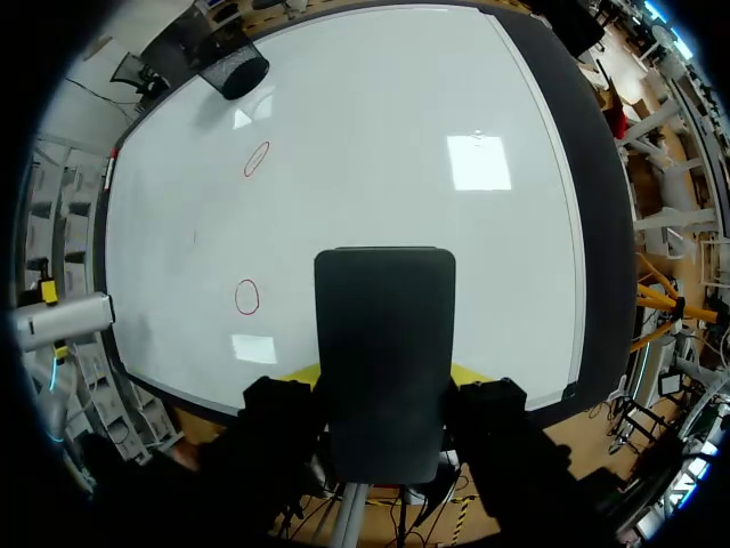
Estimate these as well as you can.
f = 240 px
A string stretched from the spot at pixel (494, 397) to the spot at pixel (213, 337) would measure 30.4 centimeters.
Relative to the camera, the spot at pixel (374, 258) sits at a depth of 7.9 centimeters.
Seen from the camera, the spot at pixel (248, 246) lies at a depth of 22.8 centimeters.
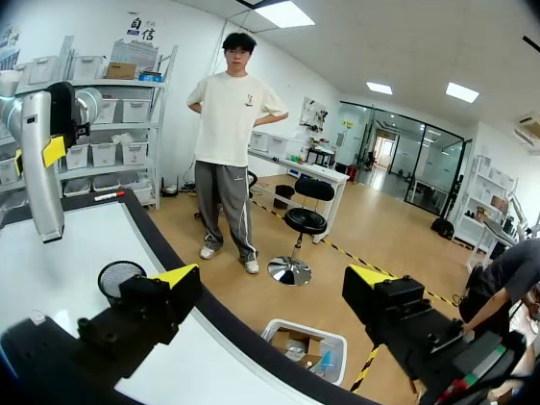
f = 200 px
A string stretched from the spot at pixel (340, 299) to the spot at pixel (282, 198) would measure 151.0 centimeters.
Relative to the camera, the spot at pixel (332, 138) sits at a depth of 570.8 centimeters.
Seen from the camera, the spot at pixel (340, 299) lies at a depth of 141.6 centimeters.
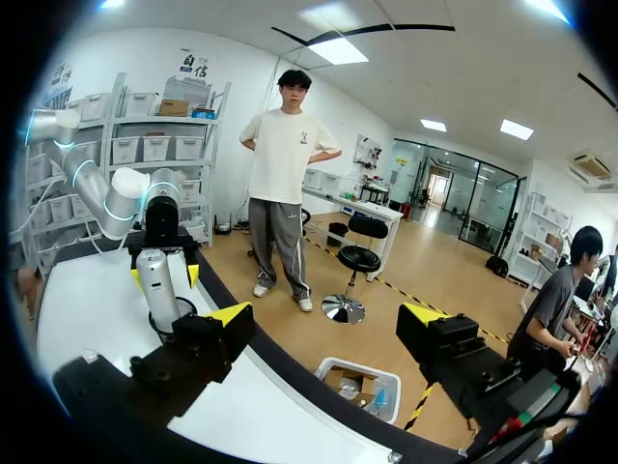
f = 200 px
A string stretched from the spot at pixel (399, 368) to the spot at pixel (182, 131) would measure 281.3 centimeters.
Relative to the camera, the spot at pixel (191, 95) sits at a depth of 138.2 centimeters.
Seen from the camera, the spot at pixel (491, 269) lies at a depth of 306.8 centimeters.
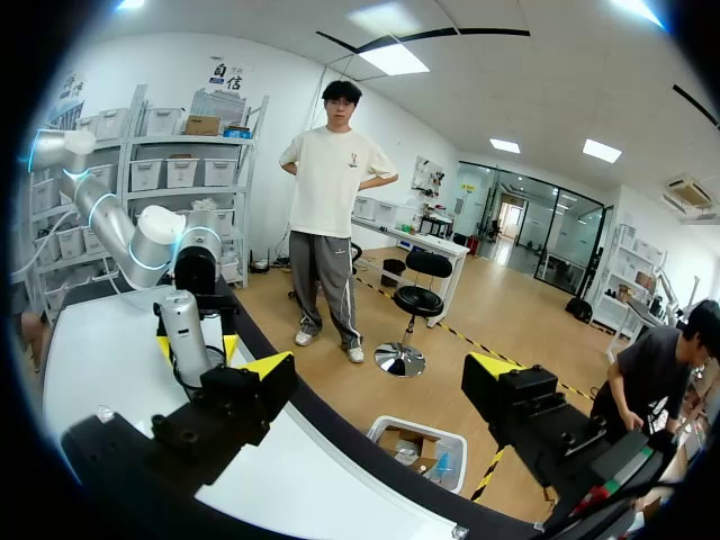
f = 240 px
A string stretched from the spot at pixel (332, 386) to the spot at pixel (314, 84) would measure 315.9 centimeters.
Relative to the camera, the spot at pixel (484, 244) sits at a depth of 553.1 centimeters.
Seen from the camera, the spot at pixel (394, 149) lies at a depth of 370.5 centimeters.
